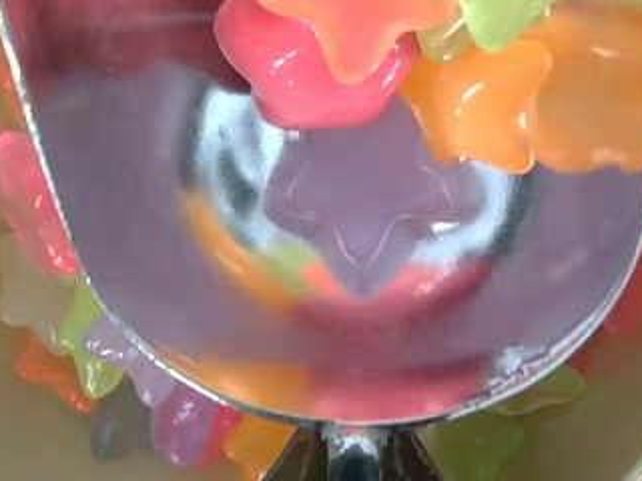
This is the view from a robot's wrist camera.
(1) What's the as-the-crow-flies distance from point (319, 99) to point (412, 363) (cm)? Roughly is fine.
Solution: 4 cm
(2) What's the depth to point (279, 323) (cm)? Roughly is fine.
Solution: 11 cm
(3) I'd like the distance from the camera to point (305, 335). Measure in cm. Roughly is fine.
Solution: 11 cm
